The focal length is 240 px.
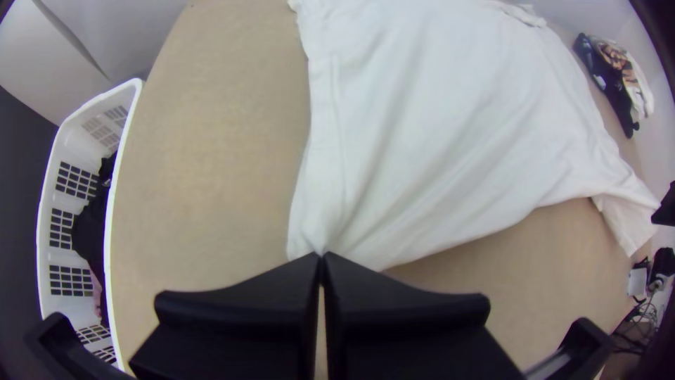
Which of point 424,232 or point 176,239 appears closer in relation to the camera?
point 424,232

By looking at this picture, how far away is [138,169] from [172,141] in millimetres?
65

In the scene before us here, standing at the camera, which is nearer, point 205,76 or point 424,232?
point 424,232

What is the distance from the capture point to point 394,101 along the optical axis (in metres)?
0.192

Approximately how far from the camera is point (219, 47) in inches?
11.57

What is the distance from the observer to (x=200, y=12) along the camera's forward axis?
336 mm

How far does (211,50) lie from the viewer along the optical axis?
295 mm

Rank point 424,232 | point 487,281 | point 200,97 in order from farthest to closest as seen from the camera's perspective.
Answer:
point 200,97 > point 487,281 > point 424,232

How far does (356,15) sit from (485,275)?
32.5 cm

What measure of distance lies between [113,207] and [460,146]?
0.417 metres

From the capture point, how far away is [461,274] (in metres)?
0.195

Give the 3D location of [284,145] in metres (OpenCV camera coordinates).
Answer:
(-0.036, -0.050, 0.241)

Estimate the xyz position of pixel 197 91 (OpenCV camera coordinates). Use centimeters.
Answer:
(-16.5, -13.9, 27.4)

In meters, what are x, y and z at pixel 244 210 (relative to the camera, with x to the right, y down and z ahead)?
(-0.074, 0.016, 0.228)

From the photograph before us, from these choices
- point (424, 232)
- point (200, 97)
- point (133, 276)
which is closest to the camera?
point (424, 232)

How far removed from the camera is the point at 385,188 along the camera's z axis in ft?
0.563

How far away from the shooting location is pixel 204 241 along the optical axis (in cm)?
22.4

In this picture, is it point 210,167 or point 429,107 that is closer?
point 429,107

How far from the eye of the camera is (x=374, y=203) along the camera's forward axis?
0.167 metres

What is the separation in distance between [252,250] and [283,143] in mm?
110

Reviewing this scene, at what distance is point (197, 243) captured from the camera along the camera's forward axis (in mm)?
224

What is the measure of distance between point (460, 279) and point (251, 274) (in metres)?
0.199

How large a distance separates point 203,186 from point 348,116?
0.164m
